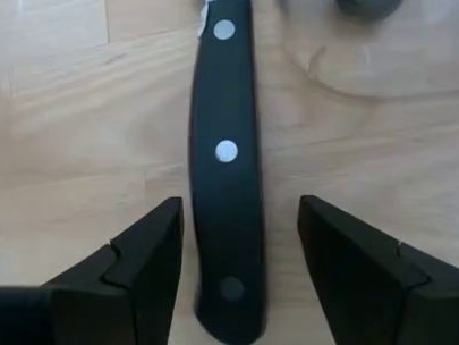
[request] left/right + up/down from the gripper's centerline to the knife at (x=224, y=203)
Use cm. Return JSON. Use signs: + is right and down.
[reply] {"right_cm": -0.4, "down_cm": -0.6}
